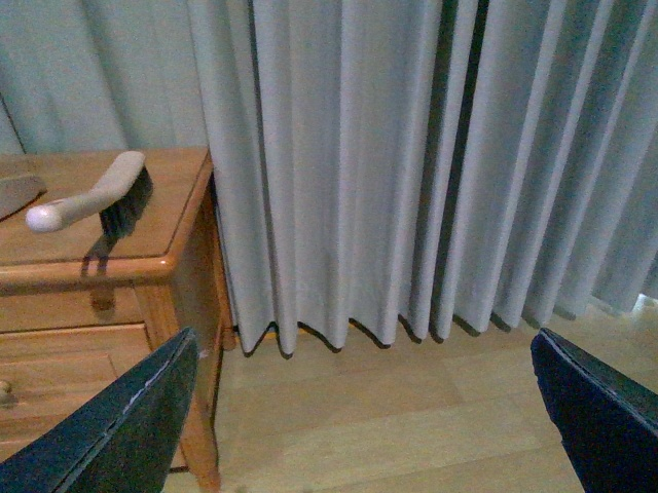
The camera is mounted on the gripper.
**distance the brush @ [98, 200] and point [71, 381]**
approx. 11.2 inches

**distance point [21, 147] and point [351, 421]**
approx. 33.1 inches

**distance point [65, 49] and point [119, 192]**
approx. 14.5 inches

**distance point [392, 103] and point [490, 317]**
approx. 27.9 inches

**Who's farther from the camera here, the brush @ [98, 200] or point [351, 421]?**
point [351, 421]

